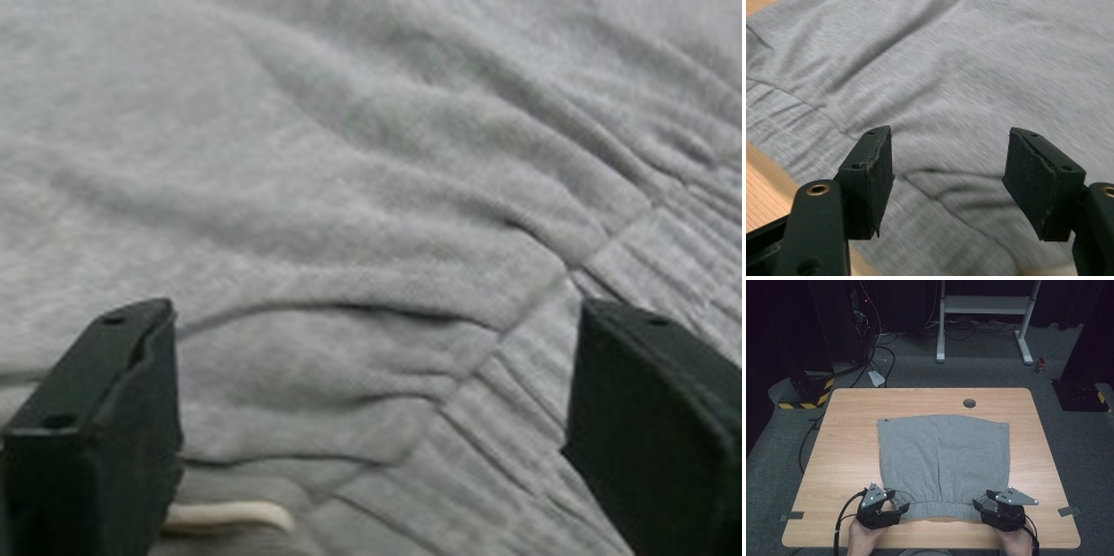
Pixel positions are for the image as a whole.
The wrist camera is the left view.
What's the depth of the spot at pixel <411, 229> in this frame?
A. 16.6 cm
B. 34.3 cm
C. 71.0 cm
A.
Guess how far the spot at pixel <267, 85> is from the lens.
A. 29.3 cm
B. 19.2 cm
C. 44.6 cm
B.
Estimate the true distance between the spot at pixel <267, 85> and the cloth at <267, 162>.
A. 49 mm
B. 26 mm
B.
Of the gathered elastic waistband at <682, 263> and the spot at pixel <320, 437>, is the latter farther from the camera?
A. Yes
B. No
B.
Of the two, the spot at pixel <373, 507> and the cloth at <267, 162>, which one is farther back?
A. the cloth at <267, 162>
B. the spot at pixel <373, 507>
A.
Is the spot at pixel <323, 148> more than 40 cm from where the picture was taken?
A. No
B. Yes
A.
